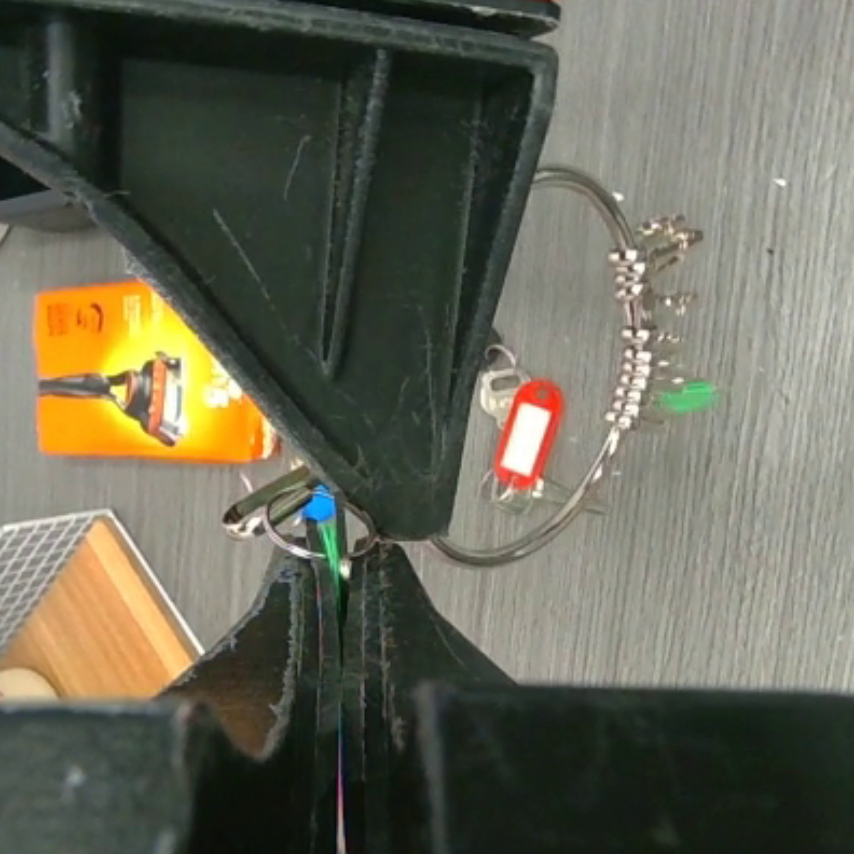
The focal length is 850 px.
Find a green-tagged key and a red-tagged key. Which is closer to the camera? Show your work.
Green-tagged key: pixel (695, 397), depth ≈ 33.1 cm
Red-tagged key: pixel (535, 412), depth ≈ 36.7 cm
Depths: 33.1 < 36.7
Closer to the camera: green-tagged key
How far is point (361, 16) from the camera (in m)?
0.103
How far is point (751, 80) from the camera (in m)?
0.317
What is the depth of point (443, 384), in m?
0.137
